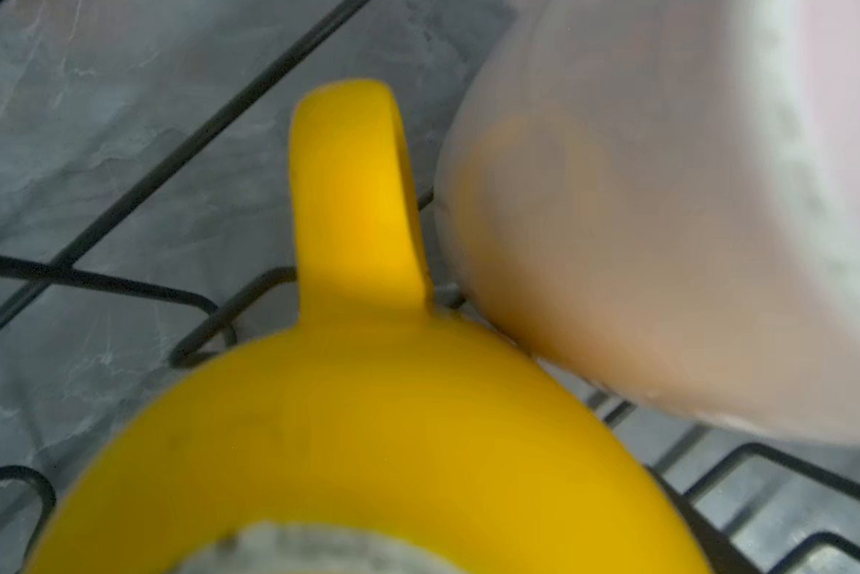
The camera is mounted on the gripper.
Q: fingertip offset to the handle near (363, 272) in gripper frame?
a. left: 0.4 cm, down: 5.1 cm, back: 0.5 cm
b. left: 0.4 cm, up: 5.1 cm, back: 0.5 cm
b.
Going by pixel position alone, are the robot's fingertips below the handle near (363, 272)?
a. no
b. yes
b.
